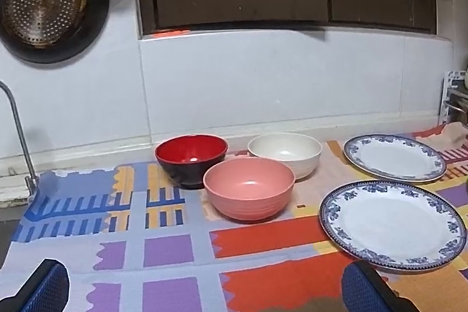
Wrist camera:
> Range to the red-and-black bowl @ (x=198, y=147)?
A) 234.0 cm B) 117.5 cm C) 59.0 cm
C
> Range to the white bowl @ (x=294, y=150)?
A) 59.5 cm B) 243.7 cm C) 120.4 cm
A
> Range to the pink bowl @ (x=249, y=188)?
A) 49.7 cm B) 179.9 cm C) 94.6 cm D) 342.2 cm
A
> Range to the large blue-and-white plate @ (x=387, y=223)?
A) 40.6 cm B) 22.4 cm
A
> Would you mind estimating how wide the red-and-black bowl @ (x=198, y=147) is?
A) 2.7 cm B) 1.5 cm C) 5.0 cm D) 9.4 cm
D
